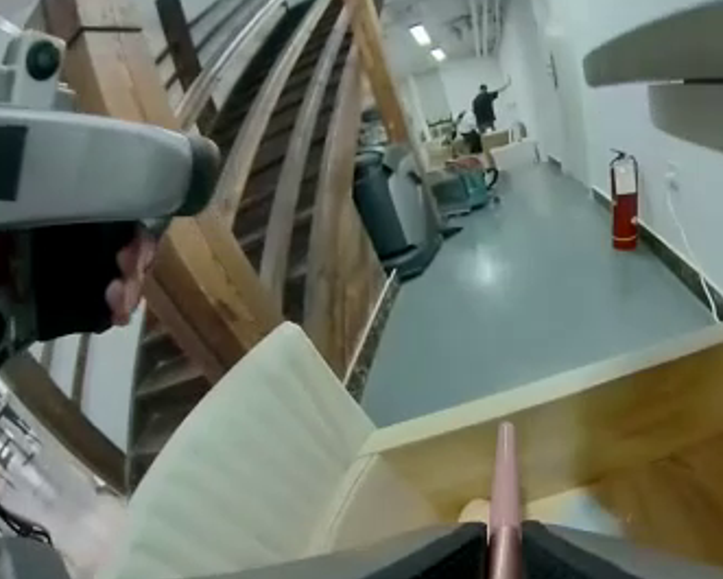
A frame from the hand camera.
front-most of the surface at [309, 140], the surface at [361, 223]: the surface at [309, 140]
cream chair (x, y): [245, 442]
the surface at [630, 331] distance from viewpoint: 0.89m
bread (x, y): bread not visible
